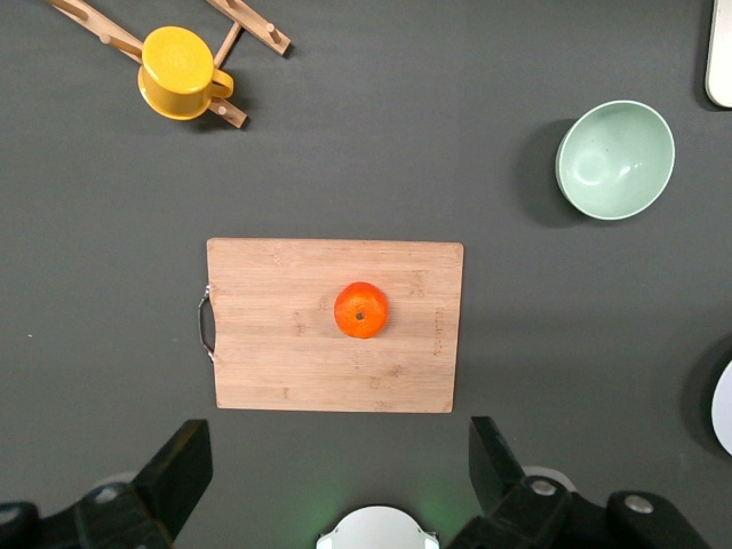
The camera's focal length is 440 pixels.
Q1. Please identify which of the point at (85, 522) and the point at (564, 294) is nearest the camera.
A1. the point at (85, 522)

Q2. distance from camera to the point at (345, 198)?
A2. approx. 57.0 cm

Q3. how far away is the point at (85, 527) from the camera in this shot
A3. approx. 9.3 cm

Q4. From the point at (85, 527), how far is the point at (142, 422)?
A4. approx. 62.2 cm

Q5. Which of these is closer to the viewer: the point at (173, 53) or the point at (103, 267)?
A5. the point at (173, 53)

